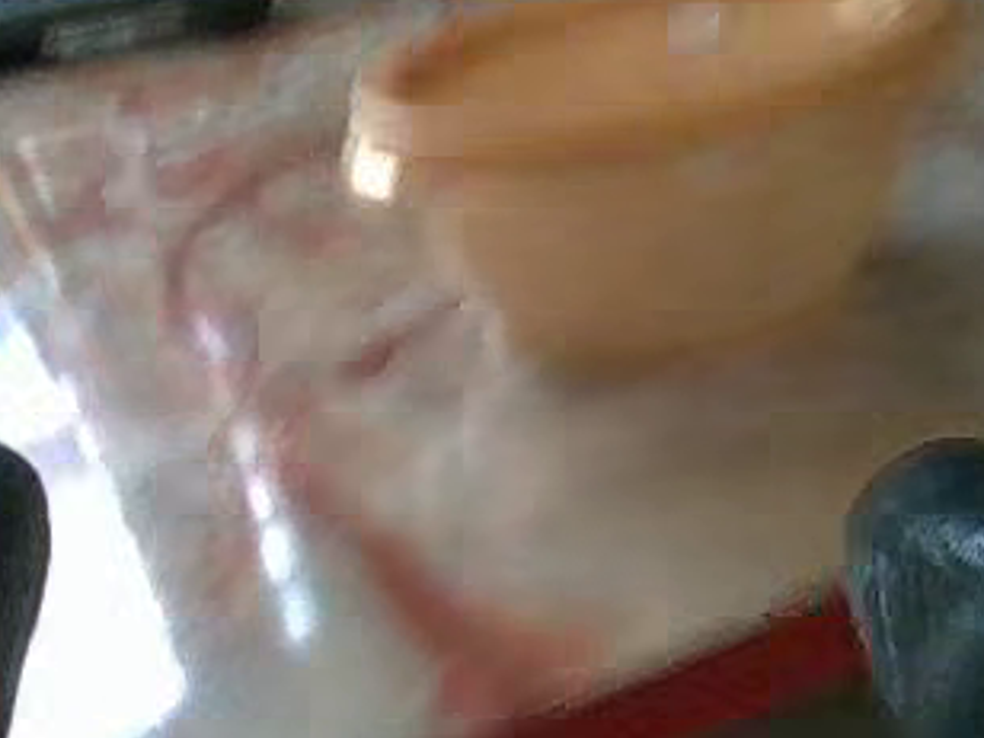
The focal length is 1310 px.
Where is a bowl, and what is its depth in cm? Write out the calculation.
Pixel: (650, 145)
Endpoints: (414, 217), (936, 91)
Span in pixels = √((936 − 414)² + (217 − 91)²) = 537 px
Actual span ≈ 10.6 cm
Distance = focal length × actual span ÷ span in pixels = 1310 × 10.6 ÷ 537 = 25.9 cm
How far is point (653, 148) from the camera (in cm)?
23.7
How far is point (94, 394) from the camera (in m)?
0.329
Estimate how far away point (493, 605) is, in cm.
22.0
